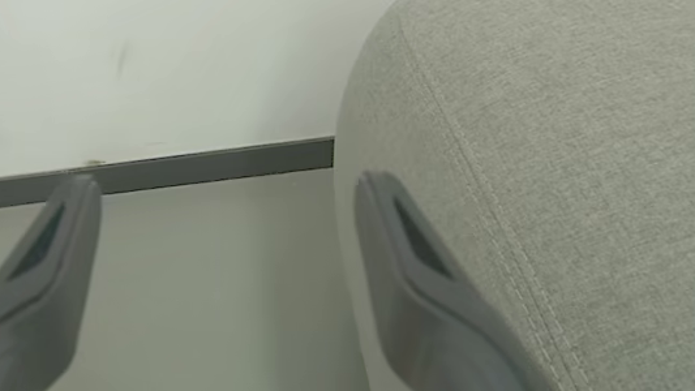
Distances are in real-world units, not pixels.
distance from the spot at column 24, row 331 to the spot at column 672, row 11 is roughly 32 cm
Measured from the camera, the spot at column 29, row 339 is 7 cm away.
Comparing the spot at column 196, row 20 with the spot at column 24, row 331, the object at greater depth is the spot at column 196, row 20.
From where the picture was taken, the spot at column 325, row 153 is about 78 cm away.
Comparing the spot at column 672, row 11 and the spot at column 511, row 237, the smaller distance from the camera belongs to the spot at column 511, row 237.
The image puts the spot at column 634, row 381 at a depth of 21 cm.
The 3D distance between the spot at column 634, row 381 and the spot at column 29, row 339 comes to 18 cm.
